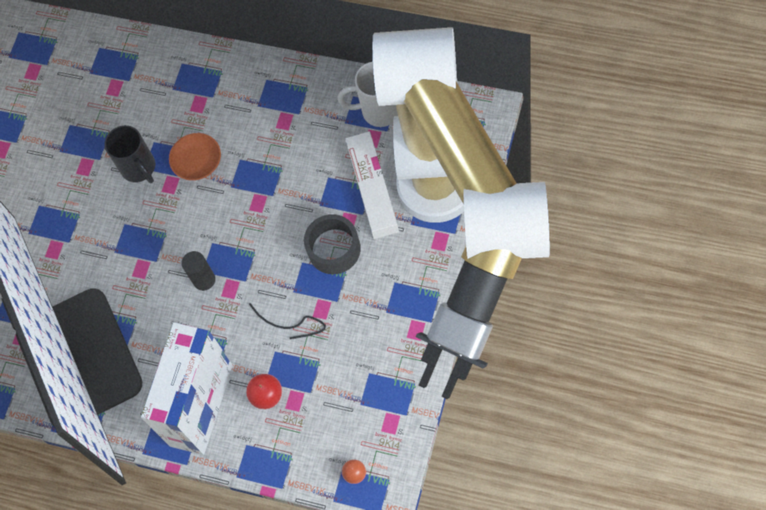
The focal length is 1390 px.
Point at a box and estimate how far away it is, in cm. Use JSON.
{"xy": [372, 185], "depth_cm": 244.1}
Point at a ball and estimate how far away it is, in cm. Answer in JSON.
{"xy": [353, 471], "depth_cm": 225.0}
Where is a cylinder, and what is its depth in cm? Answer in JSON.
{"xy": [198, 270], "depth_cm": 235.8}
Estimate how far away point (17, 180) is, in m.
2.556
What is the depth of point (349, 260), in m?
2.398
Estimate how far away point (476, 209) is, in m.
1.907
